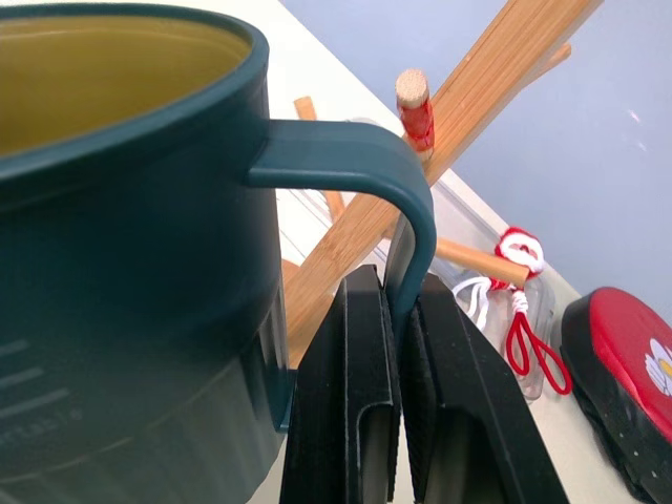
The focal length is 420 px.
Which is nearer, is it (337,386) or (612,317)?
(337,386)

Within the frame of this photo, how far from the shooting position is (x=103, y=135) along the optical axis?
48 millimetres

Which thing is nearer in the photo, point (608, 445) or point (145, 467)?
point (145, 467)

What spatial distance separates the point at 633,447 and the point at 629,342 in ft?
0.33

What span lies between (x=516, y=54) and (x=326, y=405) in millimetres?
125

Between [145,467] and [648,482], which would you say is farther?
[648,482]

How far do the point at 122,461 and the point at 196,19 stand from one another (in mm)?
89

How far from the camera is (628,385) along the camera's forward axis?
0.38 metres

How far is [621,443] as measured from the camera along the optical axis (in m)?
0.38

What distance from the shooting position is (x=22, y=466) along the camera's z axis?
6.9cm

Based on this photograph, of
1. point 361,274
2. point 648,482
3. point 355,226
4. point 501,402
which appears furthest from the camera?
point 648,482

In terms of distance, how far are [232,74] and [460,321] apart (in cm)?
5.4

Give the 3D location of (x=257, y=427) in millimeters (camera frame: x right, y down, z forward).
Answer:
(-18, 43, 101)

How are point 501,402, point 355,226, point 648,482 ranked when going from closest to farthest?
point 501,402 → point 355,226 → point 648,482

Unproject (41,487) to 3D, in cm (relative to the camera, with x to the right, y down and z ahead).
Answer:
(-5.1, 4.2, 7.2)

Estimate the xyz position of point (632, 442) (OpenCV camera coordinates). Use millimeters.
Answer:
(274, 173, 373)

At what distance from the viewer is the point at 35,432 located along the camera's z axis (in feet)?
0.21

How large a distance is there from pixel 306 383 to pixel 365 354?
0.01 m

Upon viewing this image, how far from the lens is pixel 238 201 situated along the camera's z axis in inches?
2.56

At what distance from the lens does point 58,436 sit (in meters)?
0.07

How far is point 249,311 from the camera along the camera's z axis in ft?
0.26

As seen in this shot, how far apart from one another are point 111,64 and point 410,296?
86 mm

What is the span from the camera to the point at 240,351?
81mm
